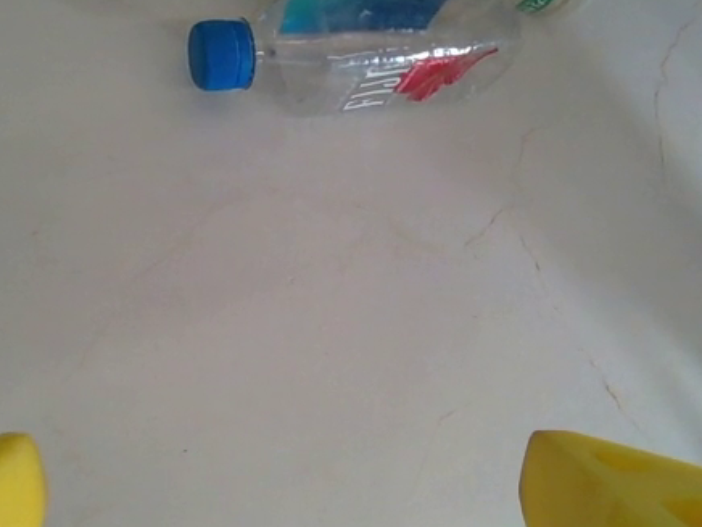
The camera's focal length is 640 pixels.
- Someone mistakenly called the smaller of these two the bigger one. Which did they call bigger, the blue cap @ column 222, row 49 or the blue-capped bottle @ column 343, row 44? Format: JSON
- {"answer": "the blue cap"}
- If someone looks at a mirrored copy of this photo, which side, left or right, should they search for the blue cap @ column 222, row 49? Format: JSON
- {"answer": "right"}
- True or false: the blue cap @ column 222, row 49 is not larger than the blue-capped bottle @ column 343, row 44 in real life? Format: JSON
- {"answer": "true"}
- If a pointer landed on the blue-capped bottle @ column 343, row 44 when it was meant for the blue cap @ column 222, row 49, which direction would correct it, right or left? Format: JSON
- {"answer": "left"}
